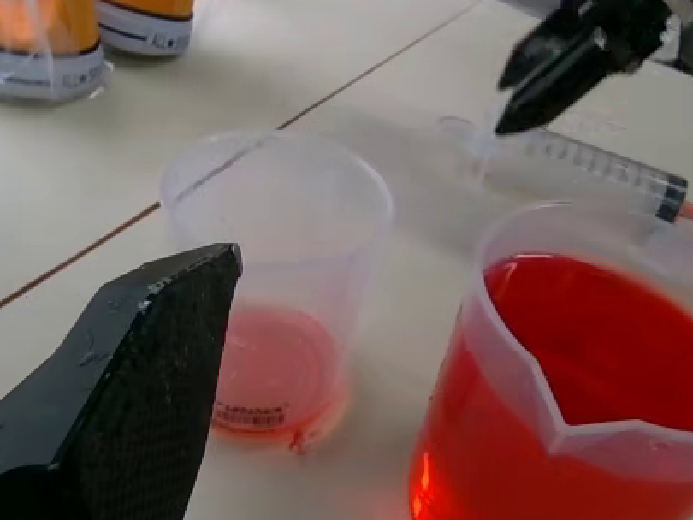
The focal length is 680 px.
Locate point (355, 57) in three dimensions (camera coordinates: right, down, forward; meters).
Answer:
(0.007, -0.159, 0.522)

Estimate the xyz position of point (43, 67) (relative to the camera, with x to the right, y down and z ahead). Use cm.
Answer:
(-16.4, -10.5, 37.6)

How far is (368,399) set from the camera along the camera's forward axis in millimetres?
273

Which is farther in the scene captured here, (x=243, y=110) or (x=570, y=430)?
(x=243, y=110)

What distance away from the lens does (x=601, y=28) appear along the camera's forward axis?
0.344 meters

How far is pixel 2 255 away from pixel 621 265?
9.92 inches

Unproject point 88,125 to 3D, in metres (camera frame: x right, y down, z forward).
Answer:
(-0.144, -0.076, 0.389)

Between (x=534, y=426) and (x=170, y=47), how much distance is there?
0.370 meters

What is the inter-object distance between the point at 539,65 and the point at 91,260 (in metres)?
0.256

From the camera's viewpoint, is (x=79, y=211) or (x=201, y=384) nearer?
(x=201, y=384)

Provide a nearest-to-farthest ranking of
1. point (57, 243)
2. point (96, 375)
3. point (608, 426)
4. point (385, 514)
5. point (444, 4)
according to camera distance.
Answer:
point (96, 375) → point (608, 426) → point (385, 514) → point (57, 243) → point (444, 4)

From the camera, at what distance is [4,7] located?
37.3 cm

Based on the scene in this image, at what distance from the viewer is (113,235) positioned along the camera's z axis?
0.322 metres

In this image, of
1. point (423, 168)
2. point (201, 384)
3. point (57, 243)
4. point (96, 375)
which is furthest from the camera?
point (423, 168)

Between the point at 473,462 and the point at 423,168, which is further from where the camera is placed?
the point at 423,168

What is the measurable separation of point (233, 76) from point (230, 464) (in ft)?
0.968

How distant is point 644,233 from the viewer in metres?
0.215

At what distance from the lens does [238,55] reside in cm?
48.8

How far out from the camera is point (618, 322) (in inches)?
8.74

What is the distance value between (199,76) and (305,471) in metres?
0.299

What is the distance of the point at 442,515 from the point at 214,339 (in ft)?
0.472

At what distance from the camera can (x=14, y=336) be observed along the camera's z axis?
27.1 cm

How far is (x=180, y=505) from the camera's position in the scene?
0.263ft
